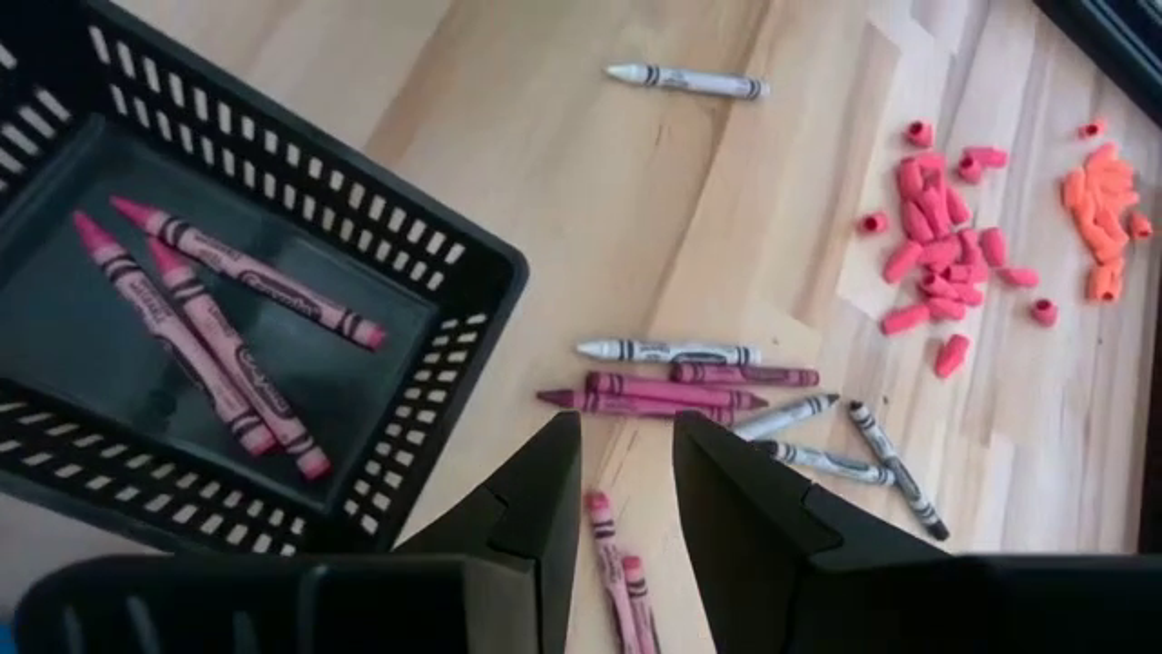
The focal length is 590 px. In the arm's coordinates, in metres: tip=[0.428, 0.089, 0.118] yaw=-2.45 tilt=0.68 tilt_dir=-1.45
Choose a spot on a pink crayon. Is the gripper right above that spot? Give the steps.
Pink crayon: pixel (207, 318)
Going straight down, the gripper lands at: (473, 440)
Offset right in the image ~ -0.089 m
Offset up in the image ~ 0.037 m
Image right, in the arm's axes = (cos(yaw), sin(yaw)) = (cos(-2.45), sin(-2.45)) = (-0.770, -0.638)
Image up, in the arm's axes = (-sin(yaw), cos(yaw)) = (0.638, -0.770)
Move = offset right * image right + offset up * image up = -0.089 * (-0.770, -0.638) + 0.037 * (0.638, -0.770) = (0.092, 0.028) m
Target = tip + move = (0.428, 0.089) + (0.092, 0.028) = (0.520, 0.117) m
Length of the move = sqrt(0.092**2 + 0.028**2) = 0.096 m
Lined up (within 0.02 m)? 0.096 >= 0.02, so no
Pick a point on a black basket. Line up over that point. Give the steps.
Black basket: pixel (131, 124)
Going straight down, the gripper lands at: (473, 440)
Offset right in the image ~ -0.117 m
Offset up in the image ~ 0.100 m
Image right, in the arm's axes = (cos(yaw), sin(yaw)) = (cos(-2.45), sin(-2.45)) = (-0.770, -0.638)
Image up, in the arm's axes = (-sin(yaw), cos(yaw)) = (0.638, -0.770)
Move = offset right * image right + offset up * image up = -0.117 * (-0.770, -0.638) + 0.100 * (0.638, -0.770) = (0.154, -0.002) m
Target = tip + move = (0.428, 0.089) + (0.154, -0.002) = (0.582, 0.087) m
Length of the move = sqrt(0.154**2 + (-0.002)**2) = 0.154 m
Lined up before the move (within 0.02 m)? 0.154 >= 0.02, so no
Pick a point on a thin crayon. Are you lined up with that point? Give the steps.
Thin crayon: pixel (857, 409)
Going straight down, the gripper lands at: (473, 440)
Offset right in the image ~ 0.196 m
Offset up in the image ~ 0.016 m
Image right, in the arm's axes = (cos(yaw), sin(yaw)) = (cos(-2.45), sin(-2.45)) = (-0.770, -0.638)
Image up, in the arm's axes = (-sin(yaw), cos(yaw)) = (0.638, -0.770)
Move = offset right * image right + offset up * image up = 0.196 * (-0.770, -0.638) + 0.016 * (0.638, -0.770) = (-0.141, -0.137) m
Target = tip + move = (0.428, 0.089) + (-0.141, -0.137) = (0.287, -0.048) m
Length of the move = sqrt((-0.141)**2 + (-0.137)**2) = 0.197 m
Lined up (within 0.02 m)? 0.197 >= 0.02, so no
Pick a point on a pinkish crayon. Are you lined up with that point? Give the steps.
Pinkish crayon: pixel (167, 227)
Going straight down, the gripper lands at: (473, 440)
Offset right in the image ~ -0.103 m
Offset up in the image ~ 0.066 m
Image right, in the arm's axes = (cos(yaw), sin(yaw)) = (cos(-2.45), sin(-2.45)) = (-0.770, -0.638)
Image up, in the arm's axes = (-sin(yaw), cos(yaw)) = (0.638, -0.770)
Move = offset right * image right + offset up * image up = -0.103 * (-0.770, -0.638) + 0.066 * (0.638, -0.770) = (0.121, 0.015) m
Target = tip + move = (0.428, 0.089) + (0.121, 0.015) = (0.549, 0.104) m
Length of the move = sqrt(0.121**2 + 0.015**2) = 0.122 m
Lined up (within 0.02 m)? 0.122 >= 0.02, so no
